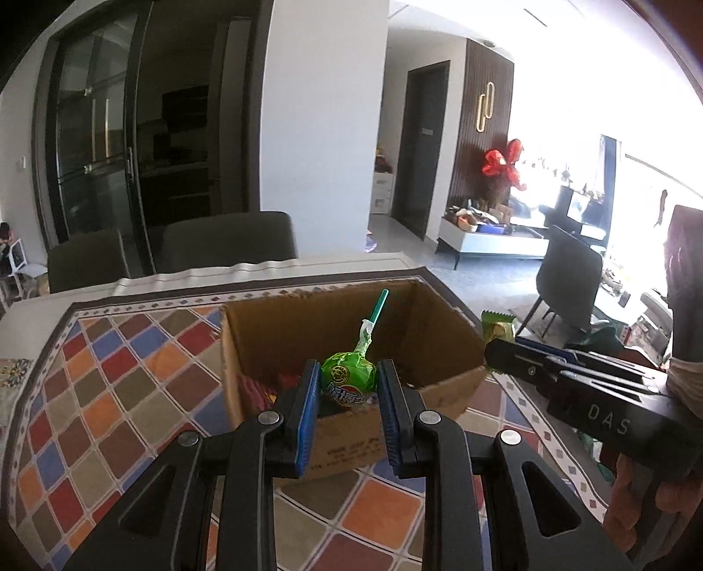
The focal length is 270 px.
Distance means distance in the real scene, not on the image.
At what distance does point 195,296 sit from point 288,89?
1.077 metres

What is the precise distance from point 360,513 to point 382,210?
146.07 inches

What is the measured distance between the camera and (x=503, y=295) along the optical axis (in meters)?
2.065

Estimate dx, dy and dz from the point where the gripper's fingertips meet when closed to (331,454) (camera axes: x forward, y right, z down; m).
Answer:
(0.075, -0.015, 0.100)

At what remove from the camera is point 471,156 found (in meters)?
2.134

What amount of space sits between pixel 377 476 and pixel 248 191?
4.318 ft

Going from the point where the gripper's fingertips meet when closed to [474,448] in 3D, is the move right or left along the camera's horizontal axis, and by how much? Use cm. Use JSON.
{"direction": "right", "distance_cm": 3.9}

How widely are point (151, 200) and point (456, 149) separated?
11.052 ft

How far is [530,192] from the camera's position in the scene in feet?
8.059

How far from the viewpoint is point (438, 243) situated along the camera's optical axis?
8.519 ft

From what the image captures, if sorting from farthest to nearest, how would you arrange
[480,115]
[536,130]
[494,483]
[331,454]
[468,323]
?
[536,130] > [480,115] > [468,323] > [331,454] > [494,483]

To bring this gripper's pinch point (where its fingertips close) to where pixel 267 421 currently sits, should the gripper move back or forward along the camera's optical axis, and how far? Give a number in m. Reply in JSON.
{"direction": "back", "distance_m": 0.054}

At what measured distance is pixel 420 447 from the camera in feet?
0.231

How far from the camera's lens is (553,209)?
8.910ft

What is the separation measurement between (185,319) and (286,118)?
3.536 feet

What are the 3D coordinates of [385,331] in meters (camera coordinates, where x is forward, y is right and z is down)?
(0.352, 0.049, 0.043)

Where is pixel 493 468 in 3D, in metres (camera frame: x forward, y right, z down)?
(0.060, 0.043, 0.051)

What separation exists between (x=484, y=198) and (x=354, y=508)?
113.57 inches

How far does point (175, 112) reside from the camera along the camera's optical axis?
217.1 centimetres

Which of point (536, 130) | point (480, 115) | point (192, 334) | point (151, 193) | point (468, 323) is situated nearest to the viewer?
point (468, 323)

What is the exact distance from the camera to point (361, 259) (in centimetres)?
70.8

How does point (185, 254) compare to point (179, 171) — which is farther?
point (179, 171)

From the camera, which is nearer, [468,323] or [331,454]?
[331,454]

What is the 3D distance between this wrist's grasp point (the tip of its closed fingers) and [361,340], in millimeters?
16

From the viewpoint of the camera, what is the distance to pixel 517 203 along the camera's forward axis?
2.482 meters

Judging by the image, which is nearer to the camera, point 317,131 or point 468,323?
point 468,323

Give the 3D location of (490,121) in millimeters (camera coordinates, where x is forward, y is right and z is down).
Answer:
(1928, 1369, -1709)
